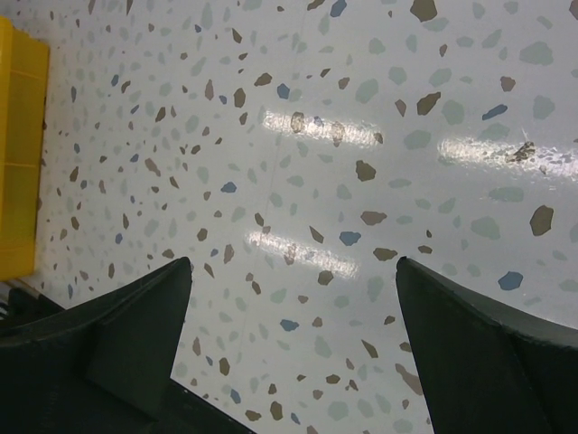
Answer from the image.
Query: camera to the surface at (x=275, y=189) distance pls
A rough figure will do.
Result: 0.33 m
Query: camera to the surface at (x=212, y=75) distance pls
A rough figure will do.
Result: 0.36 m
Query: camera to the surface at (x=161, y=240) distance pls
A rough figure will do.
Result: 0.41 m
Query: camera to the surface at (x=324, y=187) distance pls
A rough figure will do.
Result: 0.31 m
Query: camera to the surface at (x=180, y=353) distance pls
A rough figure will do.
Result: 0.40 m
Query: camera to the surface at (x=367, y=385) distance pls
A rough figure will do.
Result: 0.30 m
